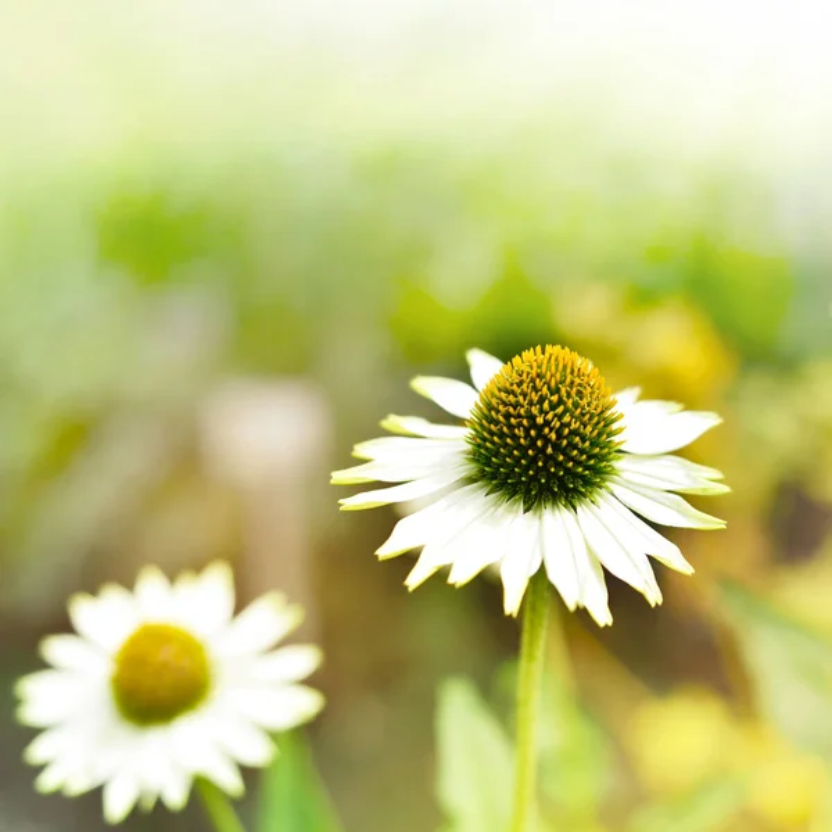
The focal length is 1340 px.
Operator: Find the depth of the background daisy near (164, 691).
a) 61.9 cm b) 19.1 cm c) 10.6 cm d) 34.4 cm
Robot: d
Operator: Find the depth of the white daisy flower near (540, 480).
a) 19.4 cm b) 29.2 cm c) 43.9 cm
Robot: b
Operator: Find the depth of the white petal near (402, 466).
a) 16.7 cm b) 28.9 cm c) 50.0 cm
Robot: b
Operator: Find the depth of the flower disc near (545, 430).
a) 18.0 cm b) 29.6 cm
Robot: b
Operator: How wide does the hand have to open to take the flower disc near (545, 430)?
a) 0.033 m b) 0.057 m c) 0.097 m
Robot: a
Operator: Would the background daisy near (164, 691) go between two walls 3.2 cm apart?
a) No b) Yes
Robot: a
